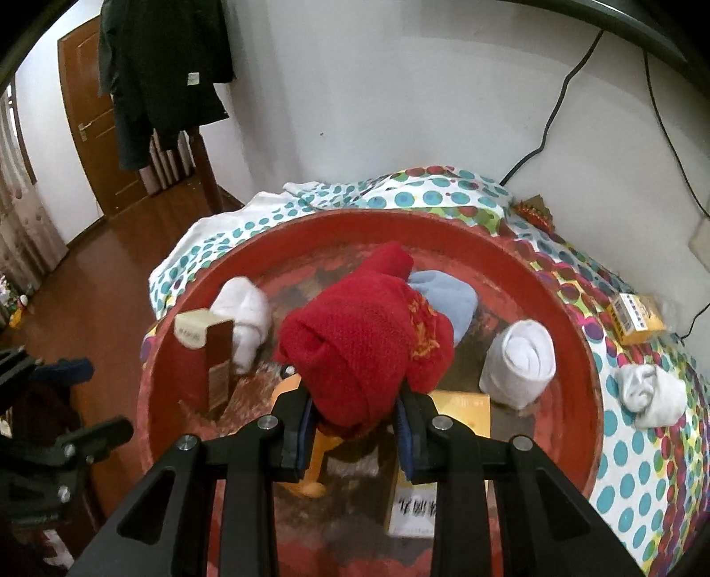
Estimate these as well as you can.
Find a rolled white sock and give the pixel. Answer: (519,360)
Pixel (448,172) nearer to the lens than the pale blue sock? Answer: No
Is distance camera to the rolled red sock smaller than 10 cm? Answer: Yes
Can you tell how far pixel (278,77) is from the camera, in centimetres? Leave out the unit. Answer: 54.2
